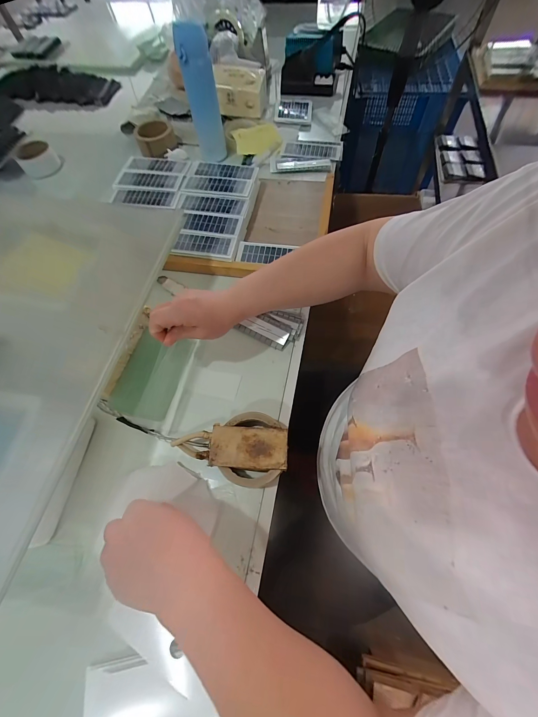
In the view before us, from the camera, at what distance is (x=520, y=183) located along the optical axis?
0.725ft

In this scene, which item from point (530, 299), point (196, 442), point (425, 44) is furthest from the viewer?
point (425, 44)

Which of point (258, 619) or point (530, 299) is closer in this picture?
point (530, 299)

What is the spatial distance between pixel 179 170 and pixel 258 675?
78.0 centimetres

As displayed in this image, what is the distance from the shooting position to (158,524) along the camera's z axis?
24.2 centimetres

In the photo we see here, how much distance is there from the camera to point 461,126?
1380 mm

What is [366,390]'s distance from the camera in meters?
0.317

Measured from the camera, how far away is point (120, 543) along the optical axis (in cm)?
23.2

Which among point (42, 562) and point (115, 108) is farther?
point (115, 108)

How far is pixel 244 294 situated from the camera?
36.7 centimetres

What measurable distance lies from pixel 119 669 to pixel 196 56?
3.042 ft

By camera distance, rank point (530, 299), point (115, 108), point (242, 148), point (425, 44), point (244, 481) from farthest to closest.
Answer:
1. point (425, 44)
2. point (115, 108)
3. point (242, 148)
4. point (244, 481)
5. point (530, 299)

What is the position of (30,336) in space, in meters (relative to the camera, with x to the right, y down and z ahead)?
(-0.312, -0.027, 0.365)

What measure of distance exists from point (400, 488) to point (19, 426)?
1.455 feet

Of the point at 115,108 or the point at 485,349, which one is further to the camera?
the point at 115,108

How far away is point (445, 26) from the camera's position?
128.0cm

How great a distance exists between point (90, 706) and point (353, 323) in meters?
0.977

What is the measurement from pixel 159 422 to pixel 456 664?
392 millimetres

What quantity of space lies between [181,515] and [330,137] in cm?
86.8

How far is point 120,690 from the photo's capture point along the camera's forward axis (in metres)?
0.270

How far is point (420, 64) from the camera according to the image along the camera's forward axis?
1275mm

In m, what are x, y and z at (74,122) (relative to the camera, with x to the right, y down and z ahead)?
(-0.602, -0.729, 0.887)

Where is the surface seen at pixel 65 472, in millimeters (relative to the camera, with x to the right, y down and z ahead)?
(-273, 154, 369)
